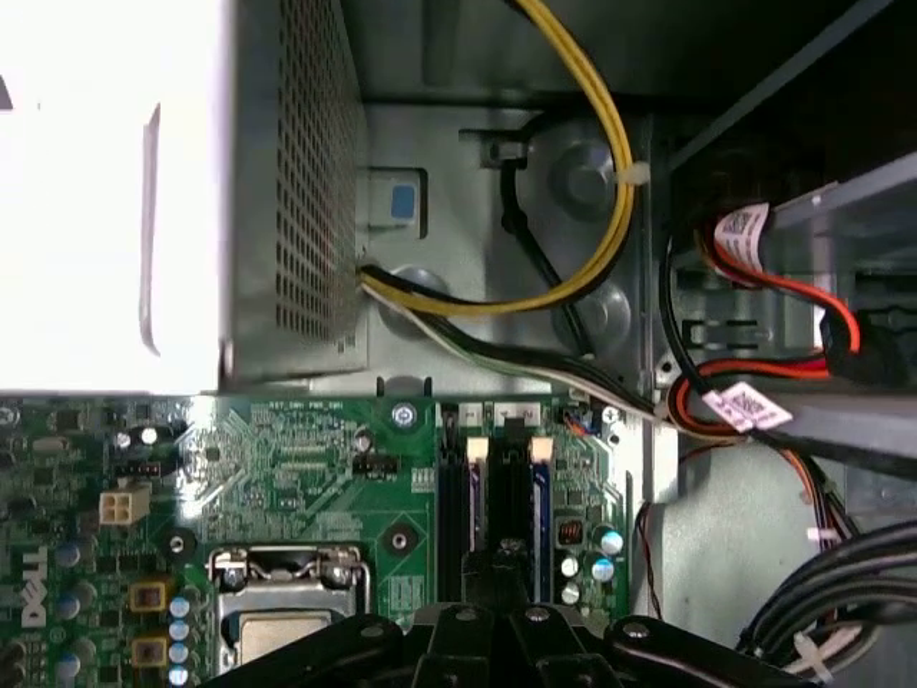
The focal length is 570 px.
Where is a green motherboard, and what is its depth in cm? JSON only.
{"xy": [182, 533], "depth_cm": 19.2}
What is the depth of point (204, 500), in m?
0.193
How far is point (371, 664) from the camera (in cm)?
9.9
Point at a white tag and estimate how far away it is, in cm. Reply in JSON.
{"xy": [742, 397], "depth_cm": 12.8}
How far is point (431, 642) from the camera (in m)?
0.097
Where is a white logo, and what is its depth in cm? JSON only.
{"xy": [33, 594], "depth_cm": 18.9}
